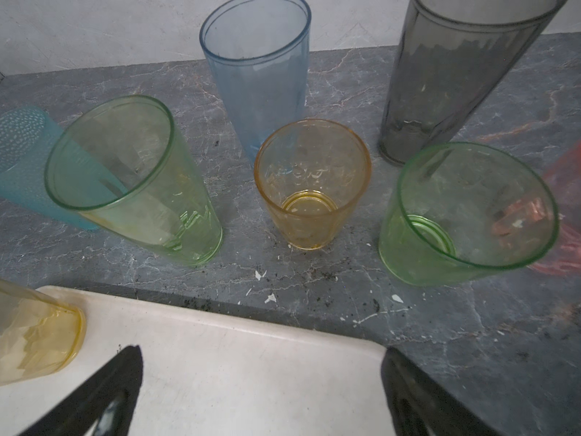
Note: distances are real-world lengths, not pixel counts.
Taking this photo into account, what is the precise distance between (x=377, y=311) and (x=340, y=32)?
0.368 meters

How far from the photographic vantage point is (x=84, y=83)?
0.400 metres

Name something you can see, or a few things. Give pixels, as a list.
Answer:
- teal glass [11, 159]

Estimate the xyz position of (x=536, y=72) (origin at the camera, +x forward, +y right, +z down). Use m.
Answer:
(0.328, 0.290, -0.162)

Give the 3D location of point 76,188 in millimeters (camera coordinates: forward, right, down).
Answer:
(141, -137, -17)

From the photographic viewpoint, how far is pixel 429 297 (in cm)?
22.5

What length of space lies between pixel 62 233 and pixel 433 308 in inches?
16.09

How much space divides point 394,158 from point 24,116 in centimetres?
36.3

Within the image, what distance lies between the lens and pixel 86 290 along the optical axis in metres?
0.240

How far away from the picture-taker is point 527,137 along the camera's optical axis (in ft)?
0.951

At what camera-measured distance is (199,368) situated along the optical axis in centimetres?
20.4

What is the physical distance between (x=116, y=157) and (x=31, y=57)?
0.533 meters

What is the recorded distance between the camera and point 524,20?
0.155m

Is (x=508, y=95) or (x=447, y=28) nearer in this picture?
(x=447, y=28)

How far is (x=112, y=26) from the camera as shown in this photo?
15.01 inches

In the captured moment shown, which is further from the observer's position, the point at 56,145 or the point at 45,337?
the point at 45,337

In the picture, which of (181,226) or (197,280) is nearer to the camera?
(181,226)

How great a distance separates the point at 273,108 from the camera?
196 millimetres
